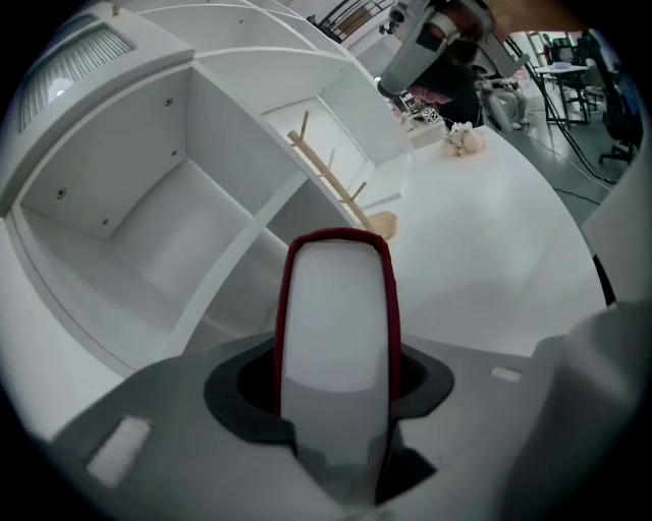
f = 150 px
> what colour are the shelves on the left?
white
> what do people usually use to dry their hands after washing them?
a towel
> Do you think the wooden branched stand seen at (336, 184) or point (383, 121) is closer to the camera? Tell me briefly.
The wooden branched stand seen at (336, 184) is the nearer one.
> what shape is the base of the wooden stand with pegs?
flat and rounded
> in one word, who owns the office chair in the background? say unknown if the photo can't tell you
unknown
